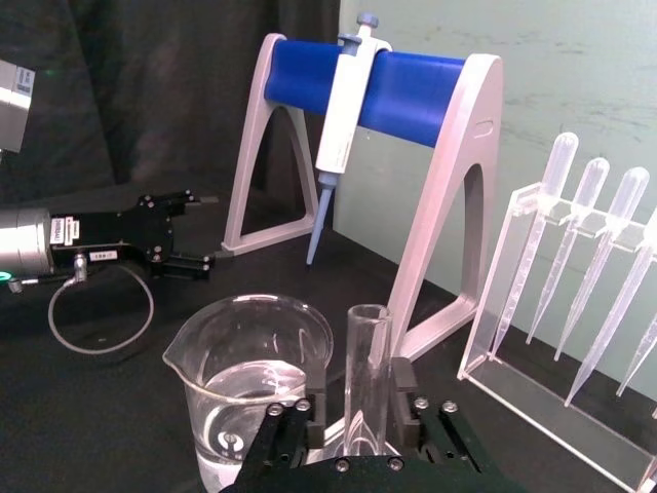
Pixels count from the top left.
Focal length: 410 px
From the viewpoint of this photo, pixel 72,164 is 27.1 inches away.
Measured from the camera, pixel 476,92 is 11.4 inches away.
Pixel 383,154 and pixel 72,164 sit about 23.5 inches from each other.
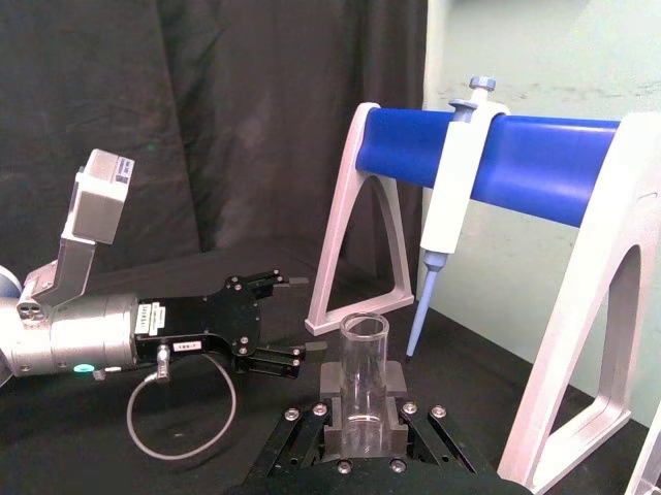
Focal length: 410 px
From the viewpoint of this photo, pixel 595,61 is 23.0 inches away.
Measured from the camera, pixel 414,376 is 17.4 inches away.
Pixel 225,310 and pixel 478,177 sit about 9.2 inches from each other.
